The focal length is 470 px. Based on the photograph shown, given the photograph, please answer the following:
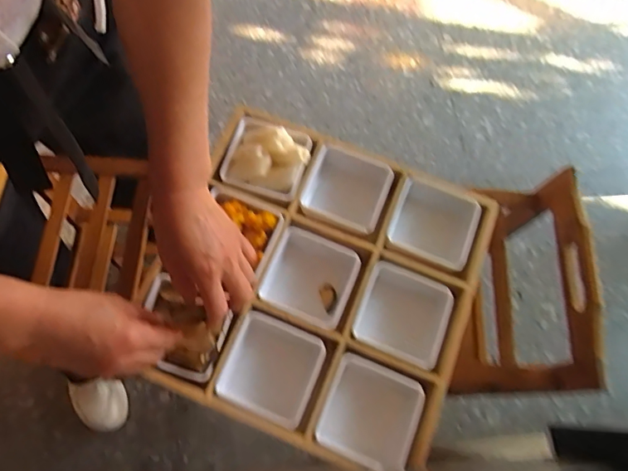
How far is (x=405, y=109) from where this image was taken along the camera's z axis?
1349 millimetres

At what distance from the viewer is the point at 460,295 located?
0.524 metres

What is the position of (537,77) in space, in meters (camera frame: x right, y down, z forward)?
(0.653, -0.464, 1.421)

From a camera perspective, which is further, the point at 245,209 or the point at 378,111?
the point at 378,111

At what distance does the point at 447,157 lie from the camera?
1.311 meters

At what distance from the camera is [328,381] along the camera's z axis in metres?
0.487

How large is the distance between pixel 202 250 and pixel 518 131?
1.202 m

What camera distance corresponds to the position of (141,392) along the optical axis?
3.513 feet

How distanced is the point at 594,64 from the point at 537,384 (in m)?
1.247

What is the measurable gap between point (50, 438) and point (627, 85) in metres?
1.795

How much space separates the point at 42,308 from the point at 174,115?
19.0 centimetres

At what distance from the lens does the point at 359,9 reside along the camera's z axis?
1.454 meters

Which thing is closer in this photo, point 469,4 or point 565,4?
point 469,4

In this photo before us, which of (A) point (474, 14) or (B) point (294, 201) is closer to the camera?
(B) point (294, 201)

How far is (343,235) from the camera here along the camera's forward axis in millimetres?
538

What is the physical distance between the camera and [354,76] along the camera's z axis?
1.402m

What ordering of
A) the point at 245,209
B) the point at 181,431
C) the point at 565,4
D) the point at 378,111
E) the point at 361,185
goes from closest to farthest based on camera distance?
the point at 245,209 < the point at 361,185 < the point at 181,431 < the point at 378,111 < the point at 565,4

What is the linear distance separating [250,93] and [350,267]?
0.952 metres

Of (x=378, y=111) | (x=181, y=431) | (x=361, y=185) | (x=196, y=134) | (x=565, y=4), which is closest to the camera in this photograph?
(x=196, y=134)

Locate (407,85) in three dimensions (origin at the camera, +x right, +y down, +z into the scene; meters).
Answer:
(0.271, -0.436, 1.390)

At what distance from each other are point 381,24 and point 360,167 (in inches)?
41.35

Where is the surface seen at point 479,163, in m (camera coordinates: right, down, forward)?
(0.449, -0.196, 1.314)

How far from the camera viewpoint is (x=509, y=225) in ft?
2.125
